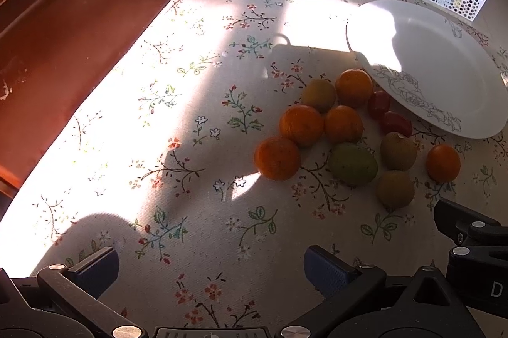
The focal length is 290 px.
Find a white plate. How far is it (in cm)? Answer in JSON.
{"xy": [420, 57], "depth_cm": 22.6}
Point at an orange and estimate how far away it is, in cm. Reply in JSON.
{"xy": [276, 154], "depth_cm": 18.6}
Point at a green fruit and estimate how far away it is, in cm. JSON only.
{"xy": [351, 163], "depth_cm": 17.7}
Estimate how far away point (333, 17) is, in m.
0.271
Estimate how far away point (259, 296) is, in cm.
16.7
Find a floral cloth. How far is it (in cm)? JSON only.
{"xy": [150, 172], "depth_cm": 22.2}
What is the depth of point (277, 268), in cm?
17.4
